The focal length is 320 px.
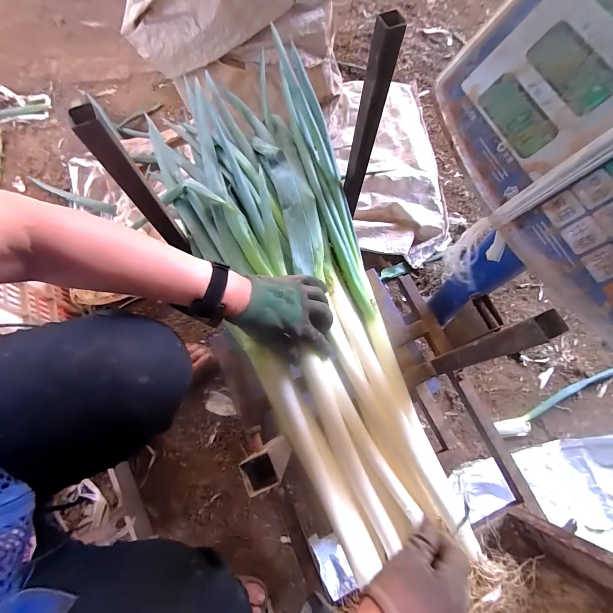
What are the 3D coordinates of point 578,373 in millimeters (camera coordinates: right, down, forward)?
(638, 158, 750)

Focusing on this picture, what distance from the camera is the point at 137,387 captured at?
295 mm

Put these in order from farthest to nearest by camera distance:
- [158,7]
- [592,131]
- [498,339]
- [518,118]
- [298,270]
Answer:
[158,7]
[298,270]
[498,339]
[518,118]
[592,131]

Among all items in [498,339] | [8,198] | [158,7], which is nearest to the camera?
[8,198]

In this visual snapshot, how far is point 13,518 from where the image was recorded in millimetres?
266

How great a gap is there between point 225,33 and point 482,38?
622 mm

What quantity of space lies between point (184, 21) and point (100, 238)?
61.1 cm

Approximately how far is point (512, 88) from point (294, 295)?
292mm

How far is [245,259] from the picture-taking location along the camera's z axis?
0.490 m

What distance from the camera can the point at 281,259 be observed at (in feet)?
1.574

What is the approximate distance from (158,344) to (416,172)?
2.546ft

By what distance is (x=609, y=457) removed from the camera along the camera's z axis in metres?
0.685

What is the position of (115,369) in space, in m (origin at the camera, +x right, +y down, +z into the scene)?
(-0.173, 0.057, 0.288)

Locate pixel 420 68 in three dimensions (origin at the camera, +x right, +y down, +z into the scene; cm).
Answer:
(37.4, -78.2, 104.9)

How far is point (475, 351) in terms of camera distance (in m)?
0.386

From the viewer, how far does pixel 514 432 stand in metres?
0.700

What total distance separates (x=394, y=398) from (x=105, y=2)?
1.590 metres

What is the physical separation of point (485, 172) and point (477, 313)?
0.556ft

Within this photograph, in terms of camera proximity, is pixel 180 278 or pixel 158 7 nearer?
pixel 180 278

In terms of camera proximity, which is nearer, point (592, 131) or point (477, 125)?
point (592, 131)

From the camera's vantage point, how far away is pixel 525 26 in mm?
212

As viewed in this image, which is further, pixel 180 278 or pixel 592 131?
pixel 180 278

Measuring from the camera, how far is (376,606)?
291mm
